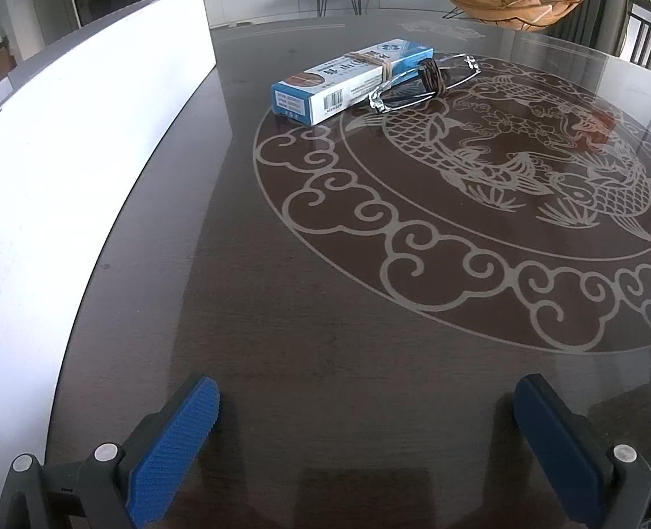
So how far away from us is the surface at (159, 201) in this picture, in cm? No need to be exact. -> 19
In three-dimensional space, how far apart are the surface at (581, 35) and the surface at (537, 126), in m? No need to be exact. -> 2.72
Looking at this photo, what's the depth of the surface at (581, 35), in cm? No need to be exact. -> 165
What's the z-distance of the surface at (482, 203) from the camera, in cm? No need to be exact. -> 16
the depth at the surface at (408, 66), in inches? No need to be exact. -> 10
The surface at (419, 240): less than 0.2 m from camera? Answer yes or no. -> yes
